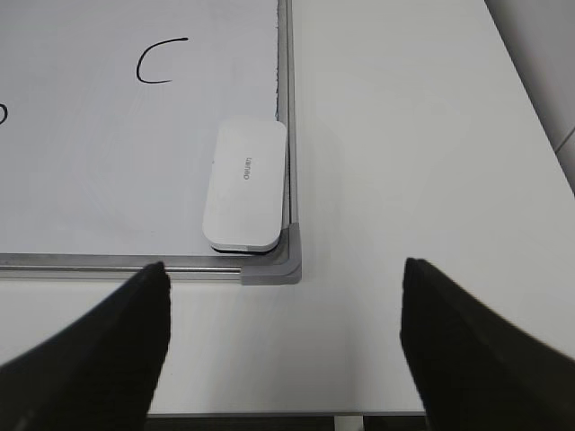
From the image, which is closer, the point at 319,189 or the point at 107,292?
the point at 107,292

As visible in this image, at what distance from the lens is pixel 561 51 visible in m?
0.460

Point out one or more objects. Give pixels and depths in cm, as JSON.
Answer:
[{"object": "white table", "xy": [423, 162], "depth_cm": 42.1}]

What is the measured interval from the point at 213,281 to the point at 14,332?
5.58 inches

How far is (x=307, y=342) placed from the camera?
32.0 cm

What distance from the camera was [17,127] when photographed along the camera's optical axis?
41.7 cm

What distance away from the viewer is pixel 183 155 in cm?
40.6

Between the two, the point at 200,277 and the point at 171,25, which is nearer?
the point at 200,277

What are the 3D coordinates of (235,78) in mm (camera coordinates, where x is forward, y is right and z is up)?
(468, -57, 128)

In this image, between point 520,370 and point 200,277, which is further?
point 200,277

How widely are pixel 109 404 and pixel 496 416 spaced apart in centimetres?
6.8

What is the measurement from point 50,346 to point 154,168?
33.2 cm

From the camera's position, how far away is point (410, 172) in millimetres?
413

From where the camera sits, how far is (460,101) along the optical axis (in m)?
0.471

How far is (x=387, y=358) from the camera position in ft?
1.035

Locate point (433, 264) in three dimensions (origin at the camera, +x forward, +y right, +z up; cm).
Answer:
(36.0, 11.7, -5.3)

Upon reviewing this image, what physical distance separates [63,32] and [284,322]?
41.2cm

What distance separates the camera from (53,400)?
6.3cm
